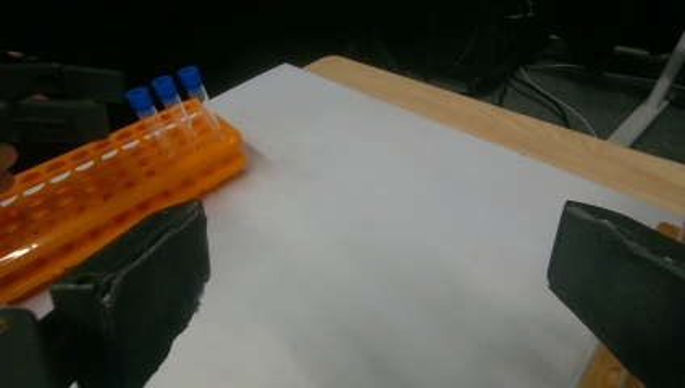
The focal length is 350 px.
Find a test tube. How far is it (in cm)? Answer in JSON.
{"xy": [139, 97], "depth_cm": 27.8}
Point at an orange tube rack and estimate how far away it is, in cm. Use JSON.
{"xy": [81, 198], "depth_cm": 30.4}
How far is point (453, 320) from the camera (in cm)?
23.3
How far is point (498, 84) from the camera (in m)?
1.65
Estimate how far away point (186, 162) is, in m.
0.33
